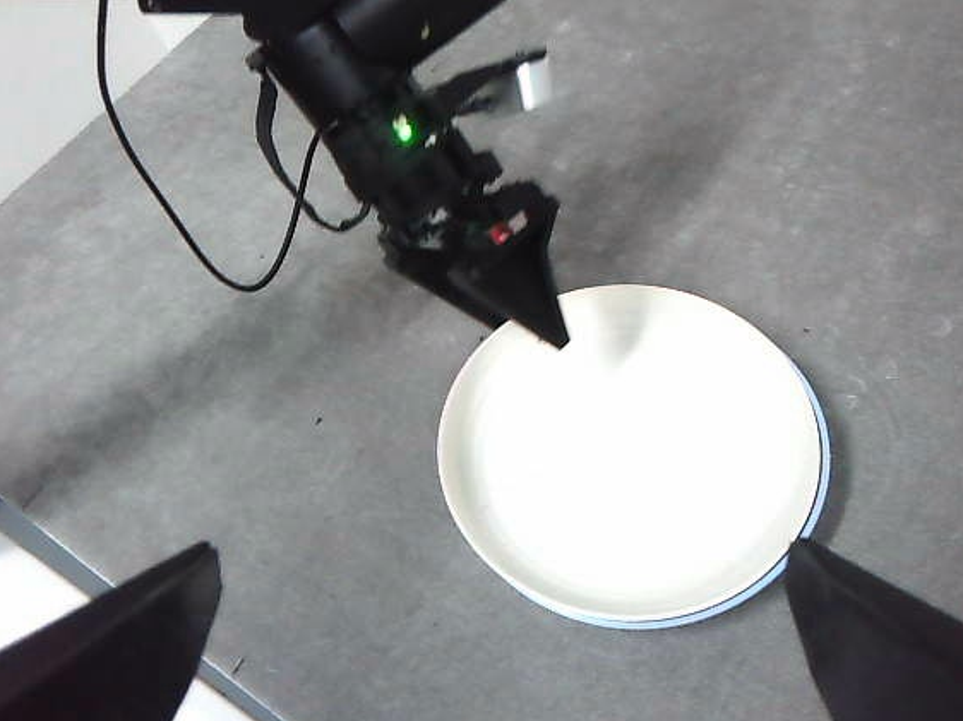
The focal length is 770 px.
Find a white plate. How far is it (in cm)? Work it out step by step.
Position in the image: (634, 471)
Edge pixels: (507, 582), (758, 331)
Apparent span = sqrt((758 - 507)**2 + (582 - 331)**2) = 355 px
Real span ~ 19.9 cm
Distance = focal length * real span / apparent span = 770 * 19.9 / 355 = 43.2 cm
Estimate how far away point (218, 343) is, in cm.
57.2
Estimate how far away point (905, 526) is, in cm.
38.9
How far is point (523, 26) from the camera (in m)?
0.704
